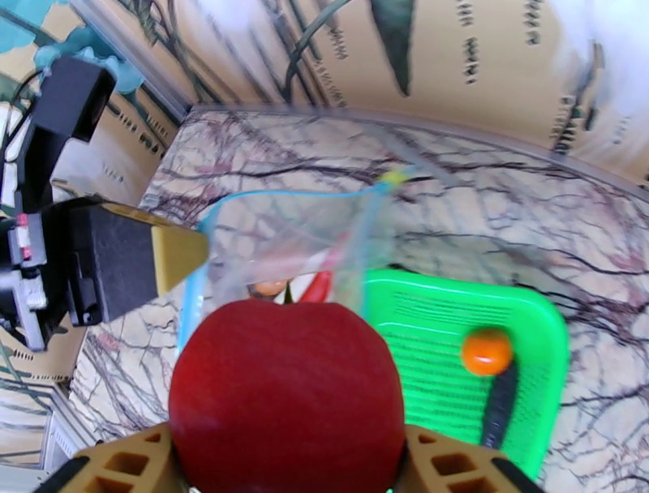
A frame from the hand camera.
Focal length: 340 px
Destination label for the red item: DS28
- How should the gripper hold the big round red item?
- Hold it gently but securely, so that it isn't squashed or dropped.
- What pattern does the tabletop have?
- It has a marble-like pattern with dark veins on a pale background.
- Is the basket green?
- Yes, the basket is bright green.
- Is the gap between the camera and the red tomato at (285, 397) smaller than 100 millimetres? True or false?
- True
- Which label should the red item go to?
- The red item should go to DS28.
